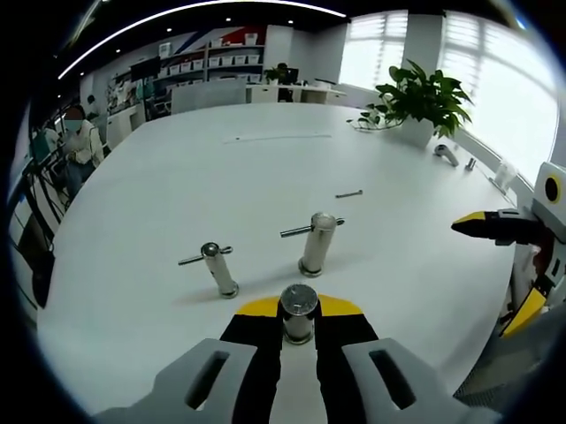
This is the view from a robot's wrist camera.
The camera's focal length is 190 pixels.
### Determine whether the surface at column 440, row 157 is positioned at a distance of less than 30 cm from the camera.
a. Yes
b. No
b. No

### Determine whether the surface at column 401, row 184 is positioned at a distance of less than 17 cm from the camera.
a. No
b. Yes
a. No

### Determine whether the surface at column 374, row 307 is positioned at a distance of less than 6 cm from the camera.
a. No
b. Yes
a. No

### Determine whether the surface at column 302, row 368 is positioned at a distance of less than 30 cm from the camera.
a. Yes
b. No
a. Yes

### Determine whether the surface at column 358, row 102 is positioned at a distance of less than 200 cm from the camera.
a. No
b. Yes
a. No

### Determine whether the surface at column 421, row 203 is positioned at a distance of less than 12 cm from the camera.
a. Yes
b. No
b. No

